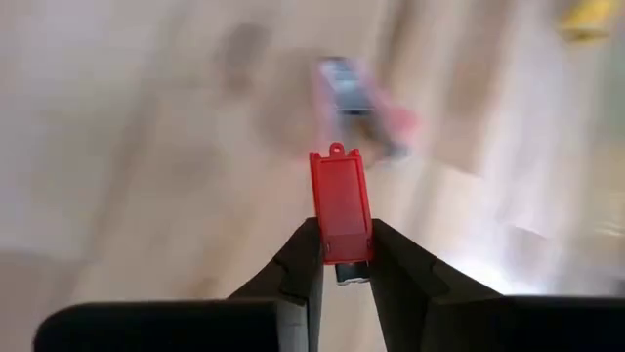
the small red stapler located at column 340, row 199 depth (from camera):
9.8 centimeters
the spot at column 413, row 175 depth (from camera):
17.4 centimeters
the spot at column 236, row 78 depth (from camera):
13.8 centimeters
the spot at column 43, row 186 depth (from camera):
11.1 centimeters
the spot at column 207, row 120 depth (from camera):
13.3 centimeters
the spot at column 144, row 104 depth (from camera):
12.4 centimeters
